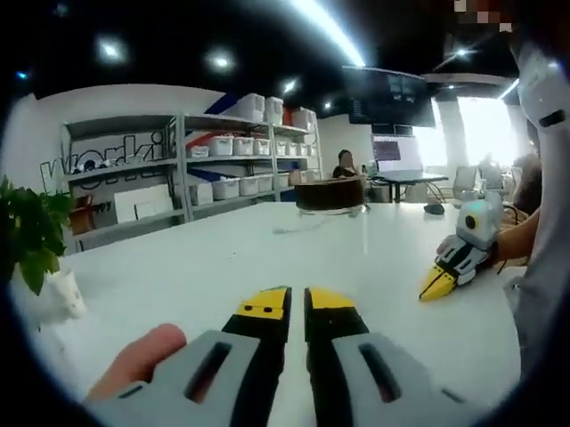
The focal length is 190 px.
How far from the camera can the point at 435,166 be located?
2915mm

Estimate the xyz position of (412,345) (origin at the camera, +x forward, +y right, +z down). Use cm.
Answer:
(13.9, 14.4, 16.2)

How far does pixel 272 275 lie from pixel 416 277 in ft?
0.941

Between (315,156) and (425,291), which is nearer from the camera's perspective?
(425,291)

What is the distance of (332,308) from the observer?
0.294 ft

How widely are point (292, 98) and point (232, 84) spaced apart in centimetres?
145.2

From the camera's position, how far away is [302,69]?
8.773 ft

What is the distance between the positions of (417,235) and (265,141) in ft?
8.130

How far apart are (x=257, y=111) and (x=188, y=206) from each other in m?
1.709

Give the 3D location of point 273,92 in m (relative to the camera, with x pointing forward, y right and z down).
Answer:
(3.352, -0.343, -2.370)

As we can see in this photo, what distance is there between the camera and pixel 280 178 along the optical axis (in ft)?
9.620

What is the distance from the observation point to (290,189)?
3088 millimetres

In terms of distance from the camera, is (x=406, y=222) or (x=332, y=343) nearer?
(x=332, y=343)

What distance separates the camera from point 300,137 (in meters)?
3.809

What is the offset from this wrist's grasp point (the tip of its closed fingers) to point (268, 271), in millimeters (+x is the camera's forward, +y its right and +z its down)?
(264, -45, 87)

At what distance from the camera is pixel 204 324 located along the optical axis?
0.224m

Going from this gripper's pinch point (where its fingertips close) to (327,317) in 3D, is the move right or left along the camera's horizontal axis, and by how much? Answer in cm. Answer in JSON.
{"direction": "right", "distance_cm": 2.1}

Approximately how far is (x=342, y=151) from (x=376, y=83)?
2.058 meters

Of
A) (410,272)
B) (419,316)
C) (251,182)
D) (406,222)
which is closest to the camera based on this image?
(419,316)

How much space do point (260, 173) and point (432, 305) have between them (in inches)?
120.97

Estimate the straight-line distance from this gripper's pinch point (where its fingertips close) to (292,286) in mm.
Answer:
221

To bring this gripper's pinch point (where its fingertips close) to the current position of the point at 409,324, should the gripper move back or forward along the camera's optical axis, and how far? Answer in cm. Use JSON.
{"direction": "forward", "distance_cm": 5.1}

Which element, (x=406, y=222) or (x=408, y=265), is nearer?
(x=408, y=265)

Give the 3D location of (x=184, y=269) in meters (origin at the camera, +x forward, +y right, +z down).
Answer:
(0.416, -0.276, 0.162)

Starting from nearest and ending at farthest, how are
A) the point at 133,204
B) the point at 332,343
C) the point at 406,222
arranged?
the point at 332,343 < the point at 406,222 < the point at 133,204

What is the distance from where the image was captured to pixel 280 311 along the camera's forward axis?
0.084 meters

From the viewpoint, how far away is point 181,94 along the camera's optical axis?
2037 mm
